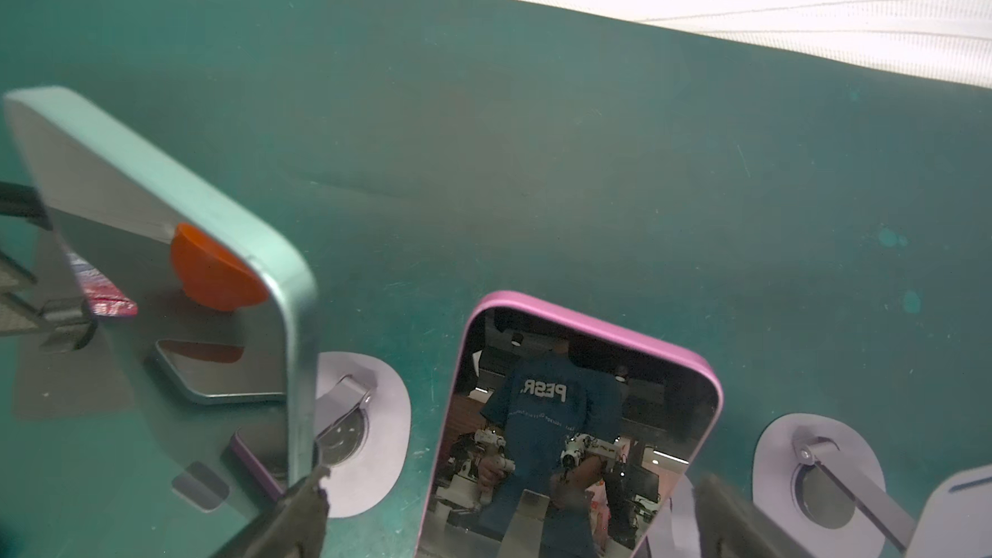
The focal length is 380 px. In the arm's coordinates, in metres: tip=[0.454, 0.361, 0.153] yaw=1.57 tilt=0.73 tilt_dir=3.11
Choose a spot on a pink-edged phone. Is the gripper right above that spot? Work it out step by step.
Pink-edged phone: pixel (567, 451)
Going straight down, the gripper lands at: (506, 478)
Error right in the picture ≈ 0.017 m
Error up in the picture ≈ 0.008 m
Picture right, in the arm's axes = (cos(yaw), sin(yaw)) = (cos(1.57), sin(1.57)) = (0.001, 1.000)
Picture up, in the arm's axes = (-sin(yaw), cos(yaw)) = (-1.000, 0.001)
Move = error right * picture right + error up * picture up = 0.017 * (0.001, 1.000) + 0.008 * (-1.000, 0.001) = (-0.008, 0.017) m
New position = tip + move = (0.454, 0.361) + (-0.008, 0.017) = (0.446, 0.378) m
Length of the move = sqrt((-0.008)^2 + 0.017^2) = 0.019 m
Lined up (within 0.02 m)? 0.019 < 0.02, so yes
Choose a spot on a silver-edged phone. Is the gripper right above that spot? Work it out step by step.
Silver-edged phone: pixel (187, 282)
Going straight down, the gripper lands at: (506, 478)
Error right in the picture ≈ -0.065 m
Error up in the picture ≈ 0.045 m
Picture right, in the arm's axes = (cos(yaw), sin(yaw)) = (cos(1.57), sin(1.57)) = (0.001, 1.000)
Picture up, in the arm's axes = (-sin(yaw), cos(yaw)) = (-1.000, 0.001)
Move = error right * picture right + error up * picture up = -0.065 * (0.001, 1.000) + 0.045 * (-1.000, 0.001) = (-0.045, -0.065) m
New position = tip + move = (0.454, 0.361) + (-0.045, -0.065) = (0.409, 0.296) m
Length of the move = sqrt((-0.045)^2 + (-0.065)^2) = 0.079 m
Lined up (within 0.02 m)? 0.079 >= 0.02, so no
